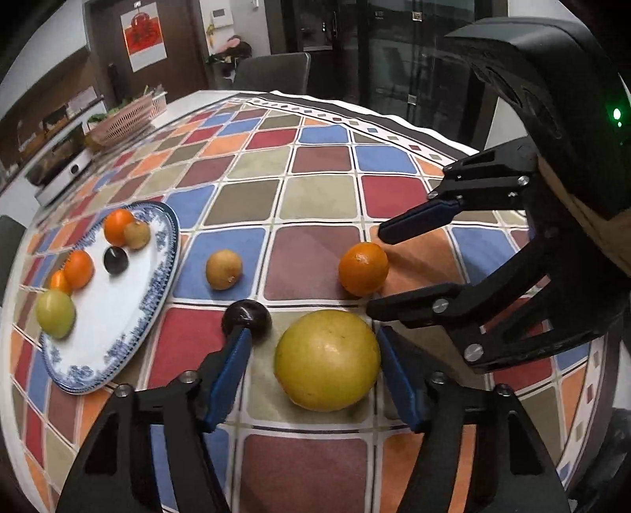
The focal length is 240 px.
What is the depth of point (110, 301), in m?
0.160
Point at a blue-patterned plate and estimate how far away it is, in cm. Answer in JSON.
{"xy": [119, 309], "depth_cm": 15.5}
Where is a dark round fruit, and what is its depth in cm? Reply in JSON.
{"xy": [114, 259], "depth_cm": 16.8}
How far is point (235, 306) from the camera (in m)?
0.128
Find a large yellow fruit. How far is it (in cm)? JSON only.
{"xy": [327, 360], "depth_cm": 8.9}
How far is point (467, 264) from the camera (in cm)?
16.2
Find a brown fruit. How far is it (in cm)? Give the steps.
Location: (224, 266)
Endpoints: (224, 249), (224, 289)
Size in pixels = 289 - 249 = 40 px
Real size ≈ 2.7 cm
Distance = focal length * real size / size in pixels = 240 * 2.7 / 40 = 16.2 cm
